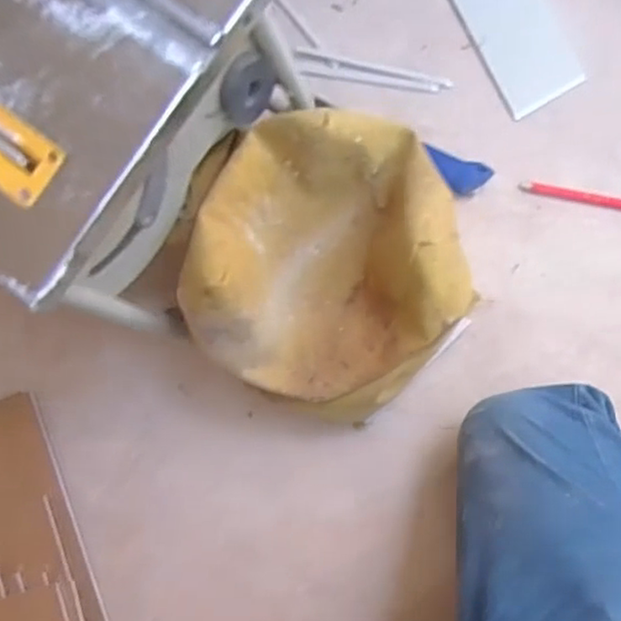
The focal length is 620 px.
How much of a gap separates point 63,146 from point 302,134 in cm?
19.1

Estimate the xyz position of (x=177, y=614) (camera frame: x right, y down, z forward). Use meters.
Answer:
(-0.157, 0.361, 0.718)

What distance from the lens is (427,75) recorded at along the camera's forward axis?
0.78 metres

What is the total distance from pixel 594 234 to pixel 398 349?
274 mm

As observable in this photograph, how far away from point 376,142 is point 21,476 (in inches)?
22.17

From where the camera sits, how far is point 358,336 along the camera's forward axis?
0.64 m

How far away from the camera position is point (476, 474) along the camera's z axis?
54.1 centimetres

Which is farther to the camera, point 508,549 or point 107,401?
point 107,401

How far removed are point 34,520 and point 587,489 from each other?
633mm

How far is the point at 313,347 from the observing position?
2.169 feet

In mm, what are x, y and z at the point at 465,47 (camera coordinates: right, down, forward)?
(185, -295, 775)

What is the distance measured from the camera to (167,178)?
0.60 m

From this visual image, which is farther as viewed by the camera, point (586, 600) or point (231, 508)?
point (231, 508)

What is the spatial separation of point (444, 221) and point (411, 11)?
34.0 cm

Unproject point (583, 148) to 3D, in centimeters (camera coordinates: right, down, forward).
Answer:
(30.9, -17.8, 70.9)

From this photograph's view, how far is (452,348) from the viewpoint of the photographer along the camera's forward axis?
0.69m

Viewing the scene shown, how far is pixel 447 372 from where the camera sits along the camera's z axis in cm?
68.8

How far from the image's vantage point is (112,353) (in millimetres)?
798

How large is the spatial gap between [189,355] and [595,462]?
476 millimetres

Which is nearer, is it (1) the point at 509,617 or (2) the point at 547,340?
(1) the point at 509,617

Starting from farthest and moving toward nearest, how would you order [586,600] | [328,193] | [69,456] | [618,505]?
[69,456], [328,193], [618,505], [586,600]

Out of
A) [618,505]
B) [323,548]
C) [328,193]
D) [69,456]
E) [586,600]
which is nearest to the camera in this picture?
[586,600]

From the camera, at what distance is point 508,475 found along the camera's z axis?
511mm
